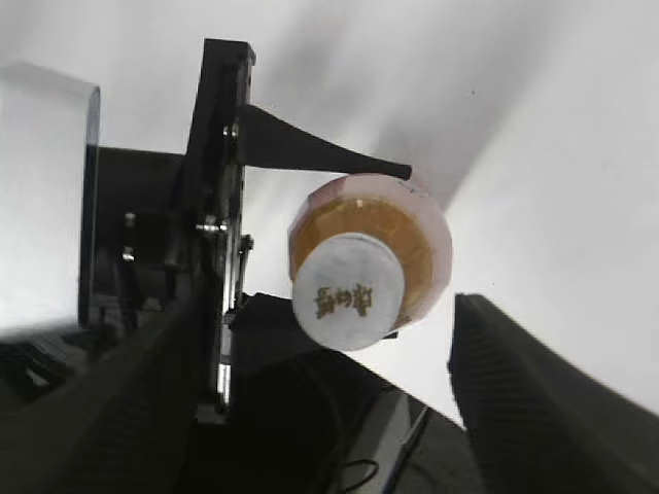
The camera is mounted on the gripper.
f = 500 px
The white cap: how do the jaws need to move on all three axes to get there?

1 centimetre to the right, 1 centimetre up and 1 centimetre forward.

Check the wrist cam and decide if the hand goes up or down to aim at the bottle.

Up.

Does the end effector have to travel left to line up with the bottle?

No.

